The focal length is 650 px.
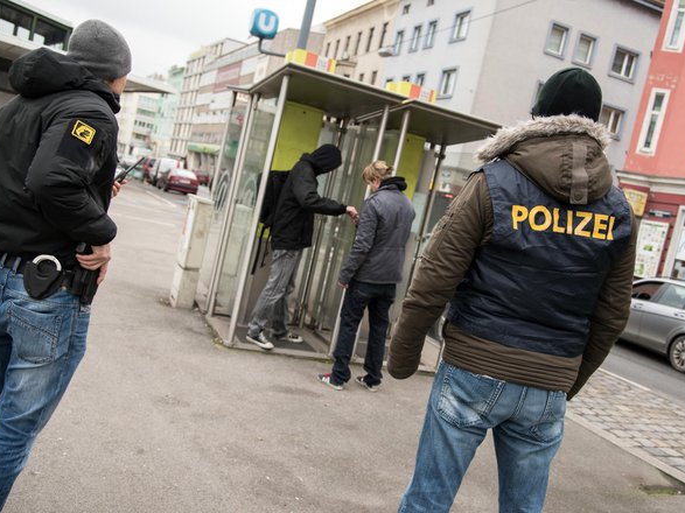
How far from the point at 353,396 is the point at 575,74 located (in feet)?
12.3

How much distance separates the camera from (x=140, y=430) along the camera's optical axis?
3.94 meters

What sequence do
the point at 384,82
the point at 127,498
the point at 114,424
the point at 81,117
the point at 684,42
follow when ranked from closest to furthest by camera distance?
the point at 81,117, the point at 127,498, the point at 114,424, the point at 684,42, the point at 384,82

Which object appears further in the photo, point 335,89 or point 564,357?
point 335,89

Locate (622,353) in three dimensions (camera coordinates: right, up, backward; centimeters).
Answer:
(520, -181, -1221)

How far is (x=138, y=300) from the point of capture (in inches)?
289

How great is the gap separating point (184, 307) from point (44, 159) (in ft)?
17.8

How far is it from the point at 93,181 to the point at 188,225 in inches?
208

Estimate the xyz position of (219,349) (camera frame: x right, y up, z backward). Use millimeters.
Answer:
(-1141, -863, -6067)

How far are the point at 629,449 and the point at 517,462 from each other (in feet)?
13.1

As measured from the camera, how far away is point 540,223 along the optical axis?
221 centimetres

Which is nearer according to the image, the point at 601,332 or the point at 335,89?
the point at 601,332

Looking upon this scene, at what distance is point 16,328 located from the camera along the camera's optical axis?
7.44 feet

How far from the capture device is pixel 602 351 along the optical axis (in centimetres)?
250

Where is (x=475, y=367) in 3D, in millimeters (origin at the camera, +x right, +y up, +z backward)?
(455, -381, -2243)

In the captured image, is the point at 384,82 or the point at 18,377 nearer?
the point at 18,377

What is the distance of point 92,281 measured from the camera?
7.92 ft

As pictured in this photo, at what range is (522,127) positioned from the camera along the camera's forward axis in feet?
7.59

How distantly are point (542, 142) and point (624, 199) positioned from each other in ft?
1.28

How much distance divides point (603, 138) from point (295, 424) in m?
3.05

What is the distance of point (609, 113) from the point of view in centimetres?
3718

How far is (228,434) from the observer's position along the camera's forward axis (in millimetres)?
4174

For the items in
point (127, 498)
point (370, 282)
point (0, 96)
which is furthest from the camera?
point (0, 96)
